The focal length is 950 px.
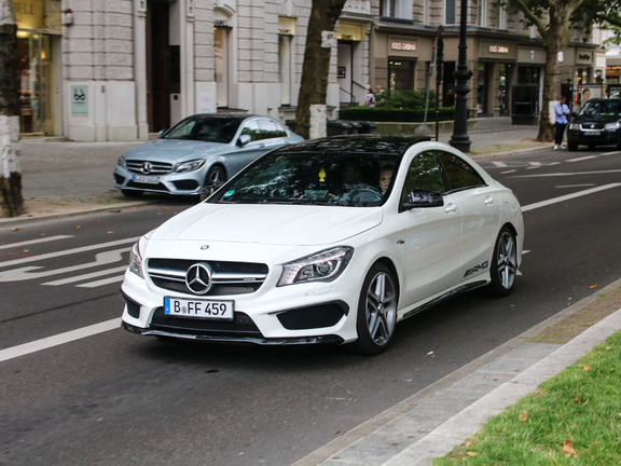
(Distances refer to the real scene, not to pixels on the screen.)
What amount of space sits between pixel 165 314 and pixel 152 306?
0.36 ft

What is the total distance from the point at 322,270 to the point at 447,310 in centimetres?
261

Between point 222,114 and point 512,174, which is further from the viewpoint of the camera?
point 512,174

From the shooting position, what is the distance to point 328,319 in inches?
248

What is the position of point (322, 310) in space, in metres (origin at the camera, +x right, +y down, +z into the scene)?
(0.08, 0.51, 6.26)

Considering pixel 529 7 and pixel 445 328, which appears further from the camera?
pixel 529 7

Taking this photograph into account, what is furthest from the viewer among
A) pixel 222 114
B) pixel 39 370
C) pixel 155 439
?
pixel 222 114

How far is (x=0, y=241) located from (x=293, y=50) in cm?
2716

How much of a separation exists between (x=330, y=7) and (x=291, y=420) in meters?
18.6

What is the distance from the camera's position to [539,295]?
363 inches

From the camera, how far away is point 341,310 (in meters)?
6.34

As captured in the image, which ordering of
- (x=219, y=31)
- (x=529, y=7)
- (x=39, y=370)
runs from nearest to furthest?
(x=39, y=370)
(x=219, y=31)
(x=529, y=7)

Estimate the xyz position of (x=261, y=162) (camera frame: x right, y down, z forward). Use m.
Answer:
(-0.42, -0.61, 8.15)

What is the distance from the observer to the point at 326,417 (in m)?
5.50

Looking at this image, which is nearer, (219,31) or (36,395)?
(36,395)

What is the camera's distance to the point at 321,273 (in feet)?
20.6

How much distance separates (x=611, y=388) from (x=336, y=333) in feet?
6.09

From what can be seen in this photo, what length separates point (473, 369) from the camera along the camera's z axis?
20.9 feet

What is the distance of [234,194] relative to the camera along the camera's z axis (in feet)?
25.4

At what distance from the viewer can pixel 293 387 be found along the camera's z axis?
240 inches

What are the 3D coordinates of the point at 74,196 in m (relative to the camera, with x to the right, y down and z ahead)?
(-4.43, -0.68, 17.86)

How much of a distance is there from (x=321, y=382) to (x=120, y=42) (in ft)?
78.9

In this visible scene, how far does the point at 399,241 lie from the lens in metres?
6.98
